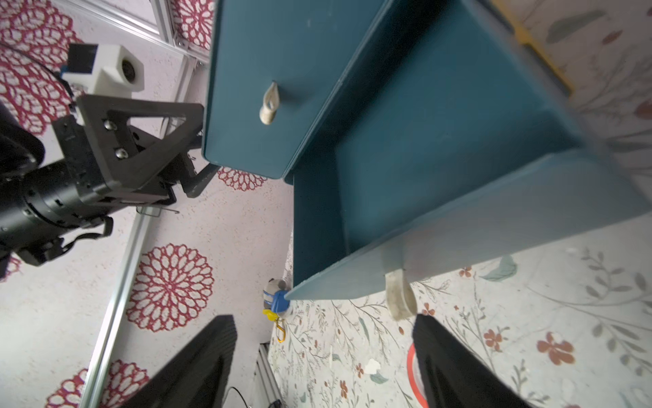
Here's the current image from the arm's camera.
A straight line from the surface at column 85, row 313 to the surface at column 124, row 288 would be 3.6 inches long.
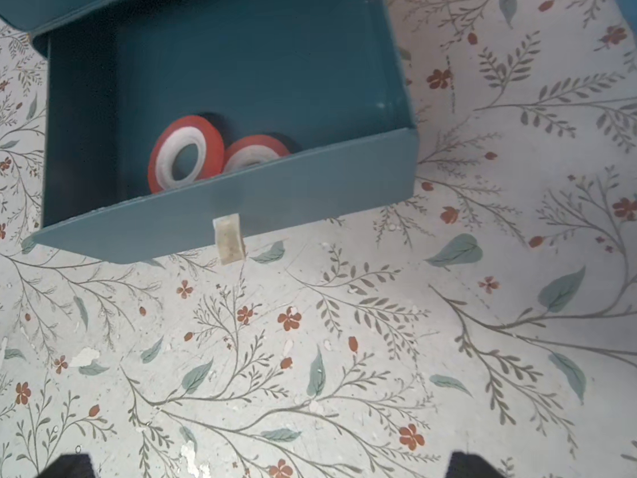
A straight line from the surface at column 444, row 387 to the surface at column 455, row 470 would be 6.2 inches long.
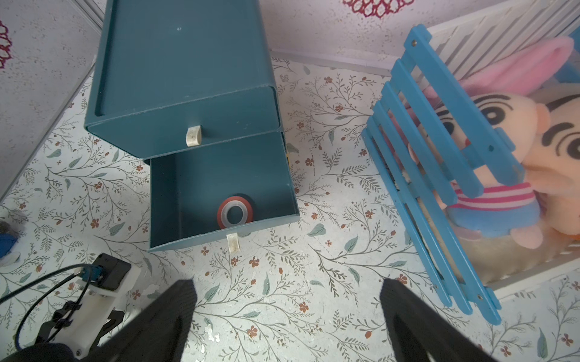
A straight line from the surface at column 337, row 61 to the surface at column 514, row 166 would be 16.1 inches long.
